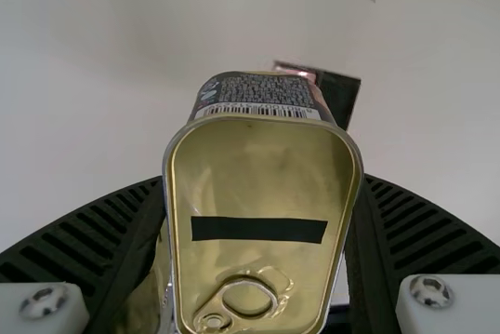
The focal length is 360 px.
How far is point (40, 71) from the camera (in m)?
0.204
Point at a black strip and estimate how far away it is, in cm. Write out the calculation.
Location: (206, 228)
Endpoints: (191, 228), (324, 231)
Size in the image = sqrt((324 - 191)**2 + (231 - 228)**2) = 133 px
Physical size ~ 4.1 cm
Distance = focal length * physical size / size in the image = 360 * 4.1 / 133 = 11.1 cm
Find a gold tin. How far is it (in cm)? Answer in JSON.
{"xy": [262, 186], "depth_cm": 10.6}
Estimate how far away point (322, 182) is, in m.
0.107
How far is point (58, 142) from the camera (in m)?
0.222
